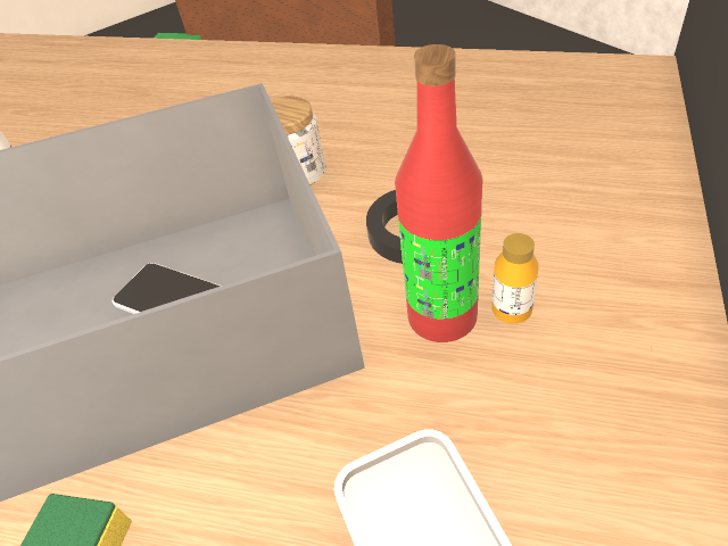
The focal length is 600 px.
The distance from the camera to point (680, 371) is 56.7 centimeters.
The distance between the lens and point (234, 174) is 75.8 centimeters.
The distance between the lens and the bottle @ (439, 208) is 49.0 centimeters.
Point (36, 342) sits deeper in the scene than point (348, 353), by 9.8 centimeters.
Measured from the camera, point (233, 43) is 114.9 centimeters away.
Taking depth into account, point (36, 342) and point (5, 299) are 9.5 centimeters apart.
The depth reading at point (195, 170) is 73.6 centimeters.
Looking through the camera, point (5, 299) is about 74.0 centimeters away.
